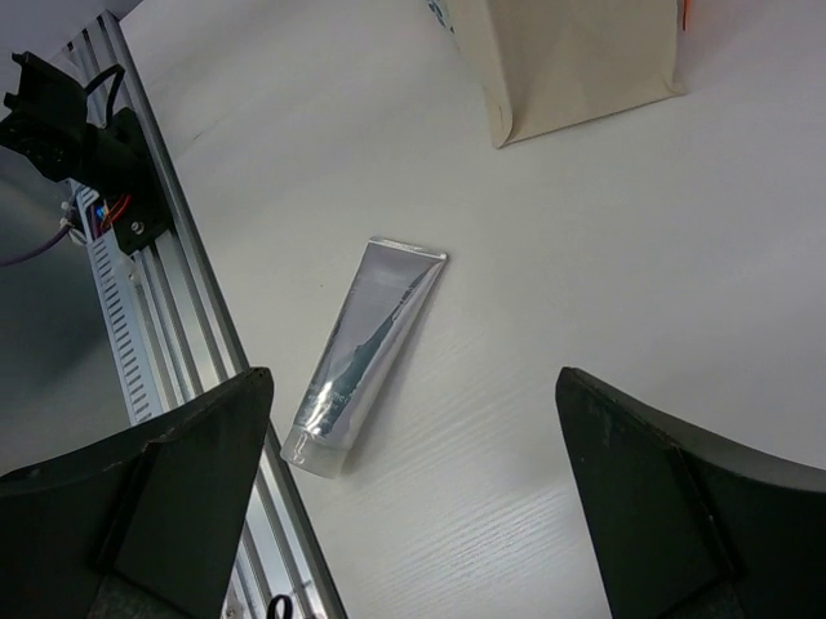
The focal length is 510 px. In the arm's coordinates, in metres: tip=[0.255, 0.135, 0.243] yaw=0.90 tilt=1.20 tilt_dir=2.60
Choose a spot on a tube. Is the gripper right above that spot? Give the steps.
Tube: pixel (396, 274)
Spot straight below the gripper: (524, 435)
Error right in the image ≈ -0.094 m
Error up in the image ≈ 0.132 m
Image right, in the arm's axes = (cos(yaw), sin(yaw)) = (cos(0.90), sin(0.90)) = (0.622, 0.783)
Image up, in the arm's axes = (-sin(yaw), cos(yaw)) = (-0.783, 0.622)
Move = error right × image right + error up × image up = -0.094 × (0.622, 0.783) + 0.132 × (-0.783, 0.622) = (-0.162, 0.009) m
Goal = tip + move = (0.255, 0.135) + (-0.162, 0.009) = (0.093, 0.144) m
Distance to move = √((-0.162)² + 0.009²) = 0.162 m
Lined up (within 0.02 m)? 0.162 ≥ 0.02, so no
